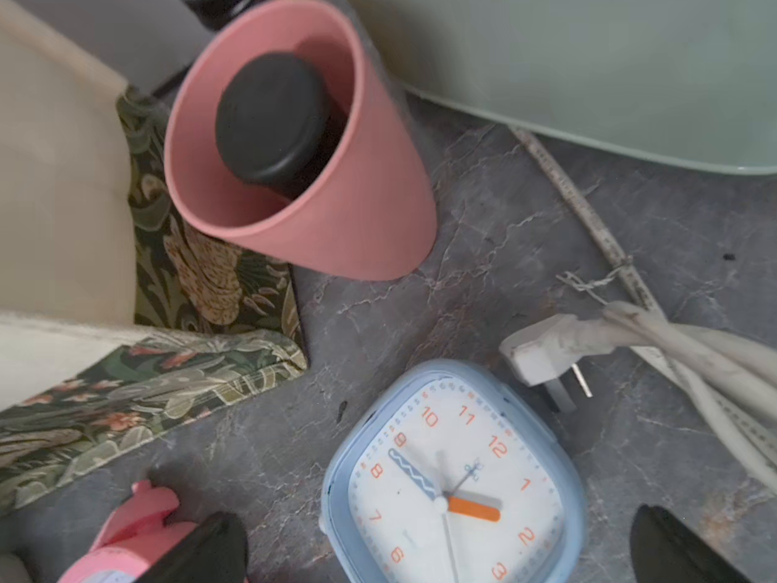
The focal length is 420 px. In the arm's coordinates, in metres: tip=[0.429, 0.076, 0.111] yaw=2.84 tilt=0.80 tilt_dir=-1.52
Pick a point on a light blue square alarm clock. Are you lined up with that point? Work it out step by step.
Light blue square alarm clock: at (454, 515)
Where the gripper would land if it went straight down: (505, 484)
Error right in the picture ≈ -0.021 m
Error up in the picture ≈ -0.012 m
Picture right, in the arm's axes = (cos(yaw), sin(yaw)) = (cos(2.84), sin(2.84)) = (-0.955, 0.297)
Picture up, in the arm's axes = (-sin(yaw), cos(yaw)) = (-0.297, -0.955)
Move = error right × picture right + error up × picture up = -0.021 × (-0.955, 0.297) + (-0.012) × (-0.297, -0.955) = (0.024, 0.005) m
Target = tip + move = (0.429, 0.076) + (0.024, 0.005) = (0.453, 0.081) m
Distance to move = √(0.024² + 0.005²) = 0.025 m
Lined up (within 0.02 m)? 0.025 ≥ 0.02, so no
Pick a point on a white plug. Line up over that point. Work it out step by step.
White plug: at (538, 354)
Where the gripper would land if it went straight down: (505, 484)
Error right in the picture ≈ 0.016 m
Error up in the picture ≈ 0.045 m
Picture right, in the arm's axes = (cos(yaw), sin(yaw)) = (cos(2.84), sin(2.84)) = (-0.955, 0.297)
Picture up, in the arm's axes = (-sin(yaw), cos(yaw)) = (-0.297, -0.955)
Move = error right × picture right + error up × picture up = 0.016 × (-0.955, 0.297) + 0.045 × (-0.297, -0.955) = (-0.029, -0.038) m
Target = tip + move = (0.429, 0.076) + (-0.029, -0.038) = (0.400, 0.038) m
Distance to move = √((-0.029)² + (-0.038)²) = 0.048 m
Already lined up (within 0.02 m)? 0.048 ≥ 0.02, so no
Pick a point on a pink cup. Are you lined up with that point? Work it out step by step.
Pink cup: at (371, 213)
Where the gripper would land if it went straight down: (505, 484)
Error right in the picture ≈ -0.032 m
Error up in the picture ≈ 0.087 m
Picture right, in the arm's axes = (cos(yaw), sin(yaw)) = (cos(2.84), sin(2.84)) = (-0.955, 0.297)
Picture up, in the arm's axes = (-sin(yaw), cos(yaw)) = (-0.297, -0.955)
Move = error right × picture right + error up × picture up = -0.032 × (-0.955, 0.297) + 0.087 × (-0.297, -0.955) = (0.005, -0.093) m
Target = tip + move = (0.429, 0.076) + (0.005, -0.093) = (0.434, -0.017) m
Distance to move = √(0.005² + (-0.093)²) = 0.093 m
Lined up (within 0.02 m)? 0.093 ≥ 0.02, so no
